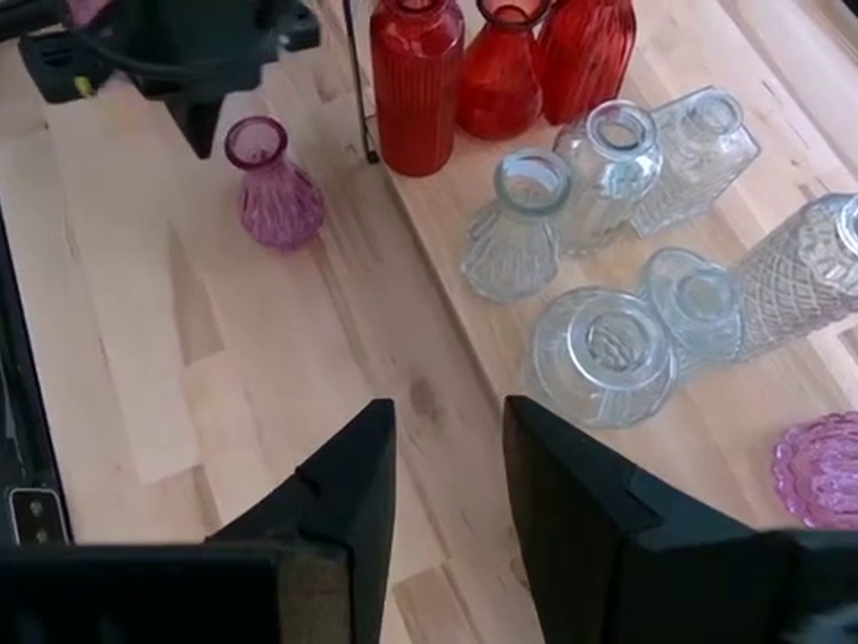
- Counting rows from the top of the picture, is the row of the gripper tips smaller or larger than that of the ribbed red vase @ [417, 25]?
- The row number is larger for the gripper tips.
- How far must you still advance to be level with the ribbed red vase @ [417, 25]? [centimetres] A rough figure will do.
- The along-axis distance from the fingertips to the ribbed red vase @ [417, 25] works out to 25 cm.
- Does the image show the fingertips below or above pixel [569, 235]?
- In the image, the fingertips are below pixel [569, 235].
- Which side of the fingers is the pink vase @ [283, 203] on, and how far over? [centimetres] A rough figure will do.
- The TCP must translate sideways to align with the pink vase @ [283, 203], by 9 cm left.
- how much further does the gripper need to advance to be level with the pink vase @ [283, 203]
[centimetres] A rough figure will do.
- For the fingertips to be even with the pink vase @ [283, 203], the arm must advance 31 cm.
